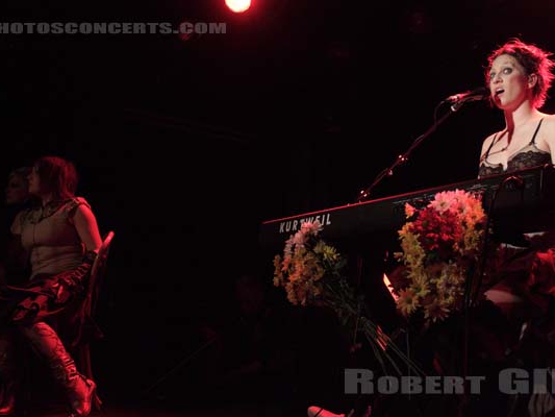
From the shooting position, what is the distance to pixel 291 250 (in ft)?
6.98

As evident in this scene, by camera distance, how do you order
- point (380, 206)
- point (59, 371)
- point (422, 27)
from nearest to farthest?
1. point (380, 206)
2. point (59, 371)
3. point (422, 27)

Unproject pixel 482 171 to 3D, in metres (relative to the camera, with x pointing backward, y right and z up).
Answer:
(-2.38, 0.84, 0.15)

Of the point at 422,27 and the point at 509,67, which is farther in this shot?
the point at 422,27

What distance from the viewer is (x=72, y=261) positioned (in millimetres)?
3122

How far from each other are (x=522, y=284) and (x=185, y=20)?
3.23 metres

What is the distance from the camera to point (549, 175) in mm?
1516

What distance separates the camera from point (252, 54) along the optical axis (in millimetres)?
4611

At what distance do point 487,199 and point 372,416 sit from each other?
96 centimetres

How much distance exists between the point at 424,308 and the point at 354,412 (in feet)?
1.89

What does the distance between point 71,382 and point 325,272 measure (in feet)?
4.87

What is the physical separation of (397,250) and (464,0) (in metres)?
2.46

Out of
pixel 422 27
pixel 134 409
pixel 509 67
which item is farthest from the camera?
pixel 422 27

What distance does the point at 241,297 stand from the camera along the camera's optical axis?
4.46m

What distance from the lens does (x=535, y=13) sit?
3796 mm

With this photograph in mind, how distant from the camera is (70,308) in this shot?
117 inches

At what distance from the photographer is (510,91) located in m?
2.31

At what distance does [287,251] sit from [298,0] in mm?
2671

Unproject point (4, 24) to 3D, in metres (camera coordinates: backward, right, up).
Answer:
(-4.23, -2.01, 1.35)

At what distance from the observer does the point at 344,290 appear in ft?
6.68

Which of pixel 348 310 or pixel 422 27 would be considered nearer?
pixel 348 310

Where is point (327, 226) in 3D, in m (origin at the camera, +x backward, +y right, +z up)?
(-2.03, 0.18, -0.06)

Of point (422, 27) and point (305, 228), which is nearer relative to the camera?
point (305, 228)
